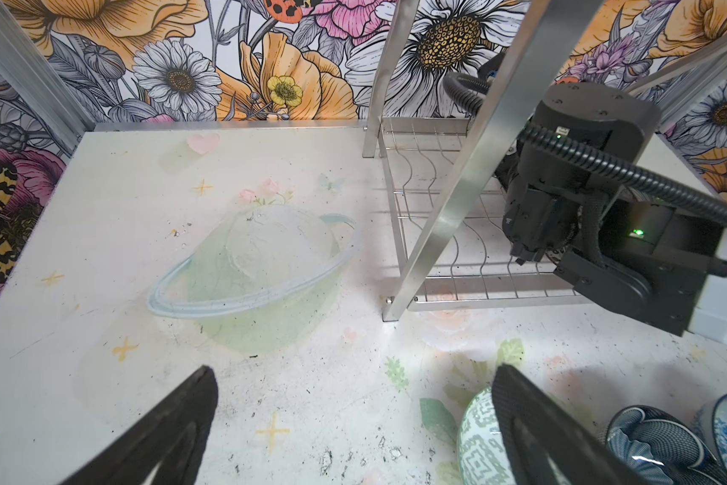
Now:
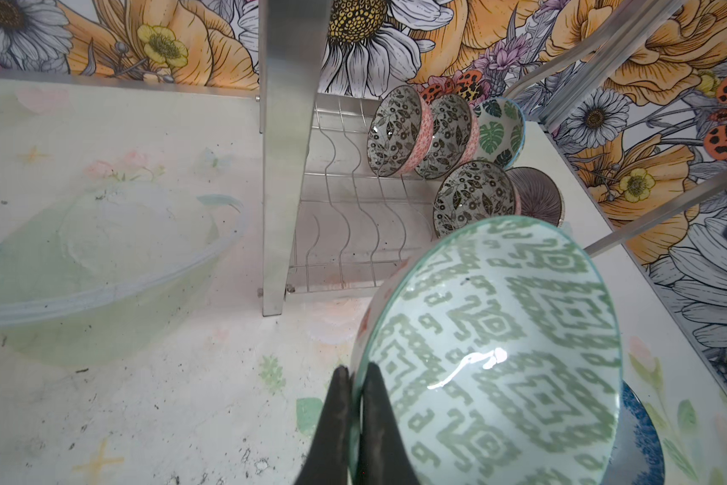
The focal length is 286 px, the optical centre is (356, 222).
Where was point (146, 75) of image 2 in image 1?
[269, 115]
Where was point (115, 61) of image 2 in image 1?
[248, 107]
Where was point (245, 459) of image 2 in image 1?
[381, 445]
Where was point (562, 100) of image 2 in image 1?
[679, 96]
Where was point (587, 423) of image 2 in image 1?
out of view
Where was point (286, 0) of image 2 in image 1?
[515, 93]
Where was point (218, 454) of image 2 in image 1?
[359, 437]
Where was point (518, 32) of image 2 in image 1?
[624, 32]
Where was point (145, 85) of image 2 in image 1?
[268, 124]
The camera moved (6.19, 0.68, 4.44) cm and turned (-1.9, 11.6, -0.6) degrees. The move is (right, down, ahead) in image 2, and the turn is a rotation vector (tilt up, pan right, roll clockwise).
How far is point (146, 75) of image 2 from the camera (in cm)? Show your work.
Same point in image 1: (269, 115)
Lens distortion: small, but non-square pixels can throw off triangulation
Estimated depth ≈ 45.4 cm
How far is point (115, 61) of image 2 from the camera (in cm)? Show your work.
Same point in image 1: (248, 107)
Lens distortion: small, but non-square pixels can throw off triangulation
Estimated depth ≈ 42.7 cm
